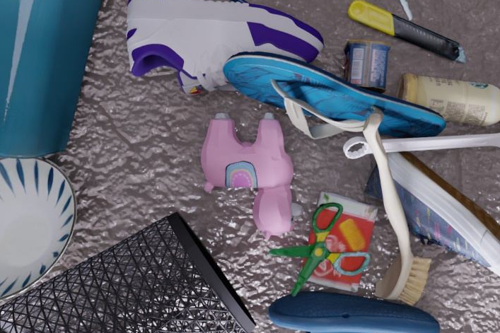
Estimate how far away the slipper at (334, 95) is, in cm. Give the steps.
Edge pixels: (223, 65), (442, 130)
Physical size across the view: about 27.4 cm
Apparent size = sqrt((442 - 223)^2 + (130 - 65)^2) = 228 px
Focal length: about 650 px
Depth = focal length * physical size / apparent size = 650 * 27.4 / 228 = 78.1 cm
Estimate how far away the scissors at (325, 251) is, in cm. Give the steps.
Edge pixels: (269, 252), (369, 252)
Physical size across the view: about 12.3 cm
Apparent size = 369 - 269 = 100 px
Depth = focal length * physical size / apparent size = 650 * 12.3 / 100 = 80.0 cm
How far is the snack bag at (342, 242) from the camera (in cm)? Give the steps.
Edge pixels: (347, 197), (330, 287)
Physical size across the view: about 11.6 cm
Apparent size = sqrt((347 - 330)^2 + (287 - 197)^2) = 92 px
Depth = focal length * physical size / apparent size = 650 * 11.6 / 92 = 82.0 cm
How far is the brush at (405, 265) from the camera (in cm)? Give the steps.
Edge pixels: (378, 108), (392, 300)
Physical size across the view: about 23.0 cm
Apparent size = sqrt((392 - 378)^2 + (300 - 108)^2) = 193 px
Depth = focal length * physical size / apparent size = 650 * 23.0 / 193 = 77.5 cm
